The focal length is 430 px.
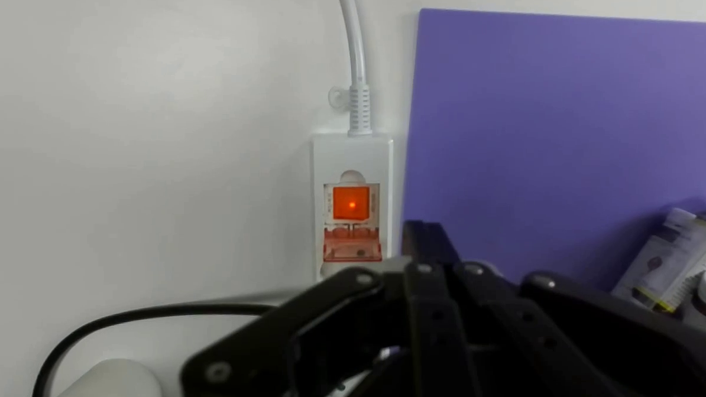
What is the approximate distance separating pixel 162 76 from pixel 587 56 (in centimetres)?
26.8

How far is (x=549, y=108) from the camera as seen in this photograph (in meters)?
0.28

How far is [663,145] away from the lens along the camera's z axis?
0.29 m

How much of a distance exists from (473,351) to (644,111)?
26.9cm

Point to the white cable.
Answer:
(353, 40)

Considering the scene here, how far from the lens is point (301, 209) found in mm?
295

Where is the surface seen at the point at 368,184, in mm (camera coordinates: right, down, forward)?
(9, -8, 252)

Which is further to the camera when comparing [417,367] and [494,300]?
[494,300]

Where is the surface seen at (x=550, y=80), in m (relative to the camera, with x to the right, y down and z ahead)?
(0.126, -0.076, 0.281)

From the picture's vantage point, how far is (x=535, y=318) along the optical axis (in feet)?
0.32

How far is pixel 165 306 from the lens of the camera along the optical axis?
12.09 inches

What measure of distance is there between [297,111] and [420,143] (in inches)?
3.29

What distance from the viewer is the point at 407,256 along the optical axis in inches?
5.87

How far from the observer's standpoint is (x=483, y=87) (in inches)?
11.04

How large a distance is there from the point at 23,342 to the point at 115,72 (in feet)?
0.68

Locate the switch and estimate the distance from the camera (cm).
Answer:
(352, 212), 25.5 cm

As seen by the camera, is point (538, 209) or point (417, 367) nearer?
point (417, 367)

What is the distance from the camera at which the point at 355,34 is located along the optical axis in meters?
0.26

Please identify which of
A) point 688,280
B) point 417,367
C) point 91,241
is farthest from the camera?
point 91,241
